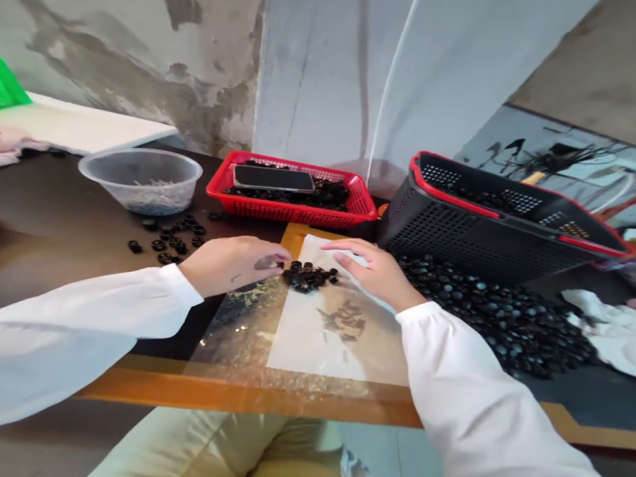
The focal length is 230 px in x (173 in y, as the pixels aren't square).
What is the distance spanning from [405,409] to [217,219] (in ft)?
1.456

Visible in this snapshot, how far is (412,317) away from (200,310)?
255mm

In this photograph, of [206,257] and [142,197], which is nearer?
[206,257]

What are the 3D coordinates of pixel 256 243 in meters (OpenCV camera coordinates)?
(-0.070, 0.009, 0.264)

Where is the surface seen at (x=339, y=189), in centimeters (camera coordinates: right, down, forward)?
(5.2, -15.7, 57.2)

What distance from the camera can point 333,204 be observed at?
54.3 centimetres

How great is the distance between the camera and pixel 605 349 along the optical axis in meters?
0.384

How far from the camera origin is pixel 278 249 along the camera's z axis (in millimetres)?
294

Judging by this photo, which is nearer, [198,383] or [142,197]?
[198,383]

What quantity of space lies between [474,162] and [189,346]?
0.836 metres

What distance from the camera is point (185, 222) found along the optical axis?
0.390m

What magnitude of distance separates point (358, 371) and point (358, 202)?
406 millimetres

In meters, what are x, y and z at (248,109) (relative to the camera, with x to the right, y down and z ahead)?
(-0.176, -0.435, 0.609)

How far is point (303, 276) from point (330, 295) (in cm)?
5.6

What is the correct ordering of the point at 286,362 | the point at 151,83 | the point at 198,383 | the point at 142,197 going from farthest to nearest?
the point at 151,83 → the point at 142,197 → the point at 286,362 → the point at 198,383

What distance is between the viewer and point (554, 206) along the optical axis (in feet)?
1.569

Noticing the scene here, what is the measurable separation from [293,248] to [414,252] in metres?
0.228

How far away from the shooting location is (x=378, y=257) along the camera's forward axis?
11.39 inches

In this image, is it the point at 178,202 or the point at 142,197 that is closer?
the point at 142,197

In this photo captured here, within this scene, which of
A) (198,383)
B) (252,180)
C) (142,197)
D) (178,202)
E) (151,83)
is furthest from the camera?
(252,180)

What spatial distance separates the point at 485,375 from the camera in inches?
8.53

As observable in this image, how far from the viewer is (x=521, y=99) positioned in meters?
0.527

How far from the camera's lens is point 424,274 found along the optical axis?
0.397 metres
